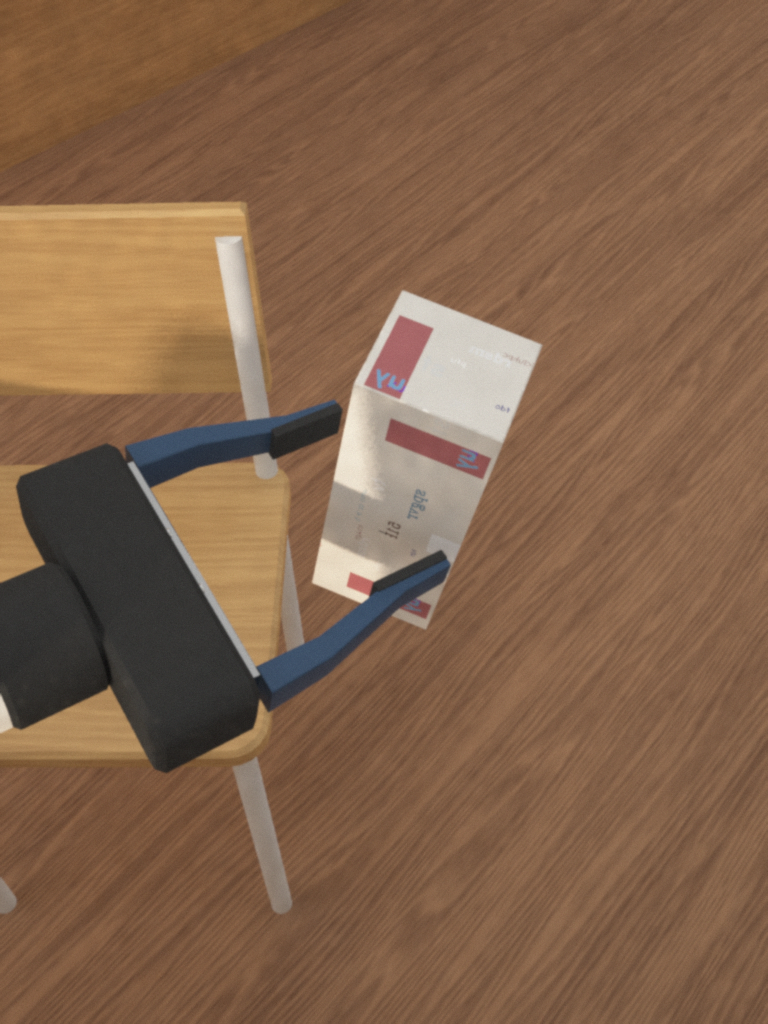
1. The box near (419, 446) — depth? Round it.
53 cm
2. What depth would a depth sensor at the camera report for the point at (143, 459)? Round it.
57 cm
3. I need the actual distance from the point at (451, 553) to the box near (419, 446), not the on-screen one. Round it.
8 cm
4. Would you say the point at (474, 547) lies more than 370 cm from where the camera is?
no
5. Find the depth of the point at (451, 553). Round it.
60 cm
